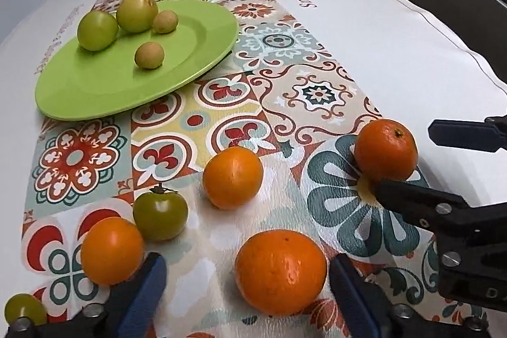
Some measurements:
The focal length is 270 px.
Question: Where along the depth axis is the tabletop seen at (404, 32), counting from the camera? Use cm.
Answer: That's 27.7 cm.

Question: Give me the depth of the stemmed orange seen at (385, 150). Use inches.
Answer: Approximately 5.4 in.

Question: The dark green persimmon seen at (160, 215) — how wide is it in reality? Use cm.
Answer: It's about 2.9 cm across.

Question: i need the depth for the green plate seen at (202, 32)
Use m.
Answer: About 0.239 m from the camera.

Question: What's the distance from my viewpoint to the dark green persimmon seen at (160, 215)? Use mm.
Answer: Depth: 128 mm.

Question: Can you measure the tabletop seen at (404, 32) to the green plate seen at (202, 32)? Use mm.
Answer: I'd say 265 mm.

